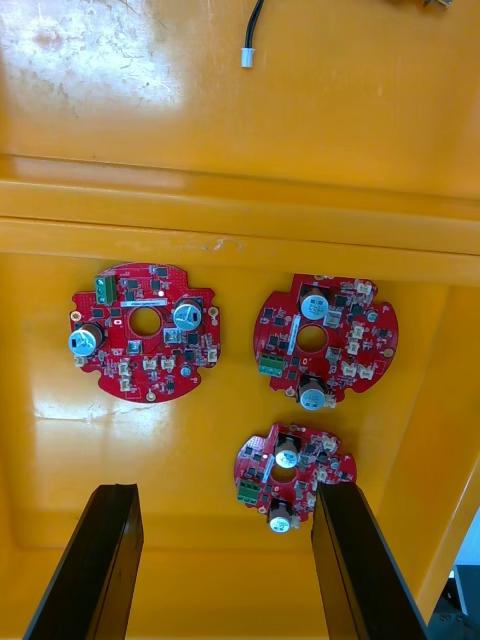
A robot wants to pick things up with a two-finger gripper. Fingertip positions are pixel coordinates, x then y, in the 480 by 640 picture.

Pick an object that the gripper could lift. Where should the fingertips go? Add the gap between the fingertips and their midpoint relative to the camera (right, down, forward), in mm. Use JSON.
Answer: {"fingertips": [[196, 271], [217, 394]], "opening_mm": 88, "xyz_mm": [-15, 17, 252]}

